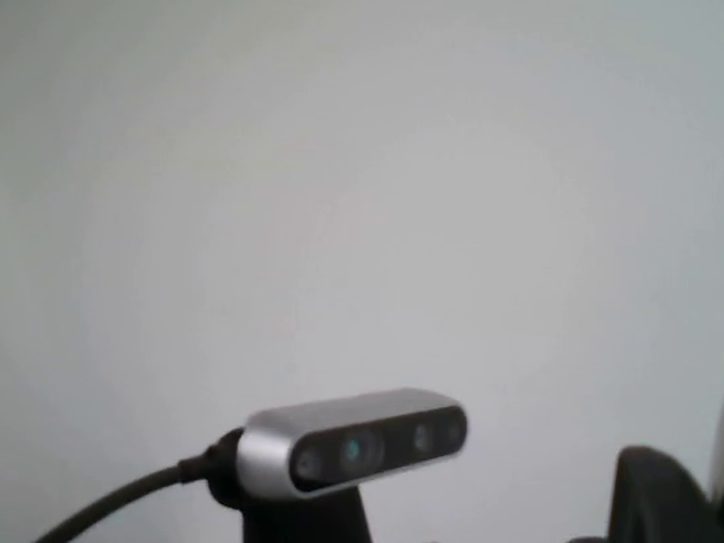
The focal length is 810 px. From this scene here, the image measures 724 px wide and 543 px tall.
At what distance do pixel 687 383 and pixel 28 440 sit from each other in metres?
0.688

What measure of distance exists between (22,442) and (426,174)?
544 millimetres

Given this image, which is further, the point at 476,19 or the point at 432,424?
the point at 476,19

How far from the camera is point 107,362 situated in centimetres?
87.0

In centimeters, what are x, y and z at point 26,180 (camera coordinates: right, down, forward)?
(-35.7, -9.6, 87.5)

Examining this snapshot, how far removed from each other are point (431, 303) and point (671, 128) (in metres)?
0.255

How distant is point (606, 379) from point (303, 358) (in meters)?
0.289

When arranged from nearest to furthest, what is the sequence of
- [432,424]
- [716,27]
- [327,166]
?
[432,424]
[716,27]
[327,166]

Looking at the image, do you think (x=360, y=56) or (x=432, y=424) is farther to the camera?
(x=360, y=56)

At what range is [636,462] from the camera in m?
0.107

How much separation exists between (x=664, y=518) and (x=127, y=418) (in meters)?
0.837

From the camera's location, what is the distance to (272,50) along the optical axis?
0.774m

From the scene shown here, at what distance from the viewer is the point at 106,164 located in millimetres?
846

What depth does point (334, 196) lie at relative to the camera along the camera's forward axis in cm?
77.5

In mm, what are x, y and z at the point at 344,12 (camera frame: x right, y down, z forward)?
(-16, -236, 747)

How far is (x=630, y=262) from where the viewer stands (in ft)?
2.255

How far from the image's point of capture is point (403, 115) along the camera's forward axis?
0.742 metres

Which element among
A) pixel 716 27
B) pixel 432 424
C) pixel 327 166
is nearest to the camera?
pixel 432 424

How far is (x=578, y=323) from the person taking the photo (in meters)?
0.711

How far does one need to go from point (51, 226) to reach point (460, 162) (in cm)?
44.7

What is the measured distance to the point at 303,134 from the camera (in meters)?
0.776

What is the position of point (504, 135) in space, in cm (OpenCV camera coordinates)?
(12.6, -12.0, 71.3)

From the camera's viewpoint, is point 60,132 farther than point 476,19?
Yes
